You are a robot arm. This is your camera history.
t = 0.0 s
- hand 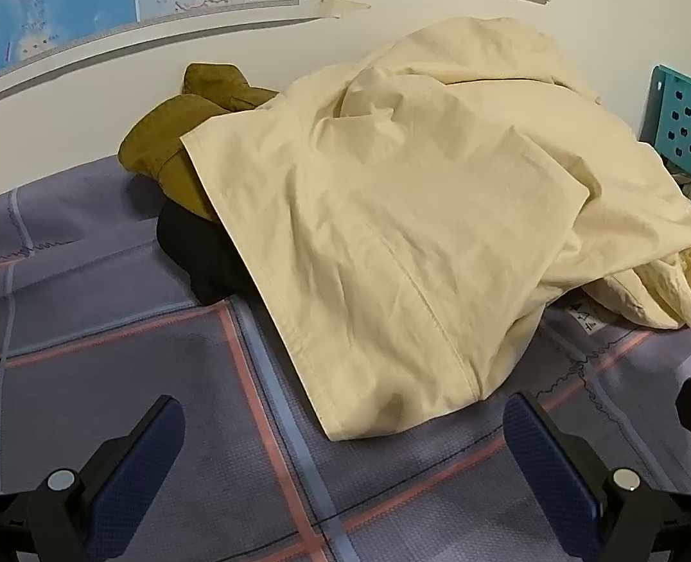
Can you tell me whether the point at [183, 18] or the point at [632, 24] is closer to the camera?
The point at [183, 18].
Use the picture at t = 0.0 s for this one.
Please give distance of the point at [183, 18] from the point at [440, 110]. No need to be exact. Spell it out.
Twenty-two centimetres.
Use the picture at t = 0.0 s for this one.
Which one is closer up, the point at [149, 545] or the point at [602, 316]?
The point at [149, 545].
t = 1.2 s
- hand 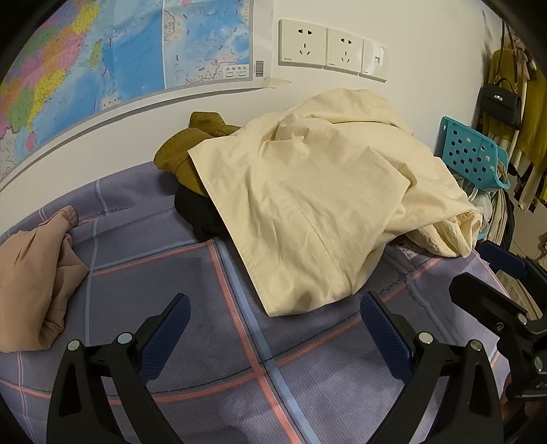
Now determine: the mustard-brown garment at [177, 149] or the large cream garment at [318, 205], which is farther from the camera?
The mustard-brown garment.
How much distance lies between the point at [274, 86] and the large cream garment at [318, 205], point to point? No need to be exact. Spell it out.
Twenty-five centimetres.
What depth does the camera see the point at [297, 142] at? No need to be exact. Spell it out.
Twenty-one centimetres.
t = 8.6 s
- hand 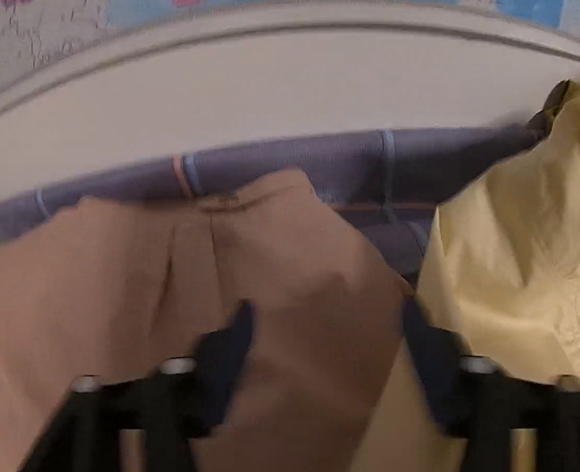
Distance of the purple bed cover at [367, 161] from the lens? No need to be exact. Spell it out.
Twenty-four centimetres.
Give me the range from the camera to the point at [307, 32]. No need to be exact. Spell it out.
Sixteen centimetres.
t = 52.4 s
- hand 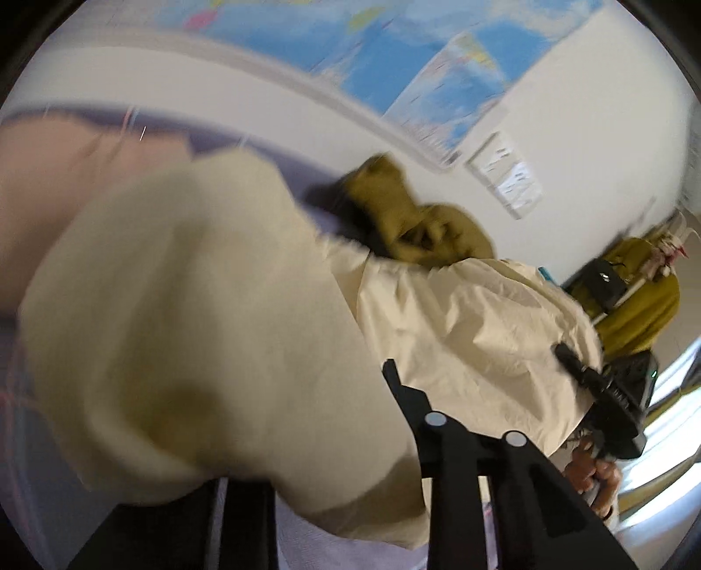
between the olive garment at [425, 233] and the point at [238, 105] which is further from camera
The olive garment at [425, 233].
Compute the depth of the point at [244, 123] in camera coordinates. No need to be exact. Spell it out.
Twenty-nine centimetres.
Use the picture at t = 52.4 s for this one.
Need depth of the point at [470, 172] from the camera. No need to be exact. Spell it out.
Forty-three centimetres.
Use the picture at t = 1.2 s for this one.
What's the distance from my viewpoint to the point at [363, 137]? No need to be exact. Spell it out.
Twenty-one centimetres.
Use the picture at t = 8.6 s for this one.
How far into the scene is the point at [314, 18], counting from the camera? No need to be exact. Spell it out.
Sixteen centimetres.
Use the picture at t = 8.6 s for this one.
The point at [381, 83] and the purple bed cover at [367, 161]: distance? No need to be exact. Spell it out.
Seven centimetres.
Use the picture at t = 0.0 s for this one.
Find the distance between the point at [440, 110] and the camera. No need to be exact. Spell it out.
Twenty-one centimetres.
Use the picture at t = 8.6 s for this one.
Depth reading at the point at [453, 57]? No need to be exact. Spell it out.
Seventeen centimetres.
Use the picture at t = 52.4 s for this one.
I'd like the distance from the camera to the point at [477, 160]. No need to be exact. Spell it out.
Forty-one centimetres.
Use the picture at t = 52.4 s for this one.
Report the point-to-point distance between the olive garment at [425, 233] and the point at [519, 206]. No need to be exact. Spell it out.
Thirty-three centimetres.
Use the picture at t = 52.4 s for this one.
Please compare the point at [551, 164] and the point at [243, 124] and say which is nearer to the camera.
The point at [243, 124].
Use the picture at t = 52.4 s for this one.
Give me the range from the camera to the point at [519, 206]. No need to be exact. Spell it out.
Fifty-one centimetres.
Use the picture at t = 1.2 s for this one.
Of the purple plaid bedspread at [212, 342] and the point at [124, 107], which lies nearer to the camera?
The purple plaid bedspread at [212, 342].
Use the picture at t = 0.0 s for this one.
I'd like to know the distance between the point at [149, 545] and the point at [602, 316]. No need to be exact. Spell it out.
Twenty-nine centimetres.
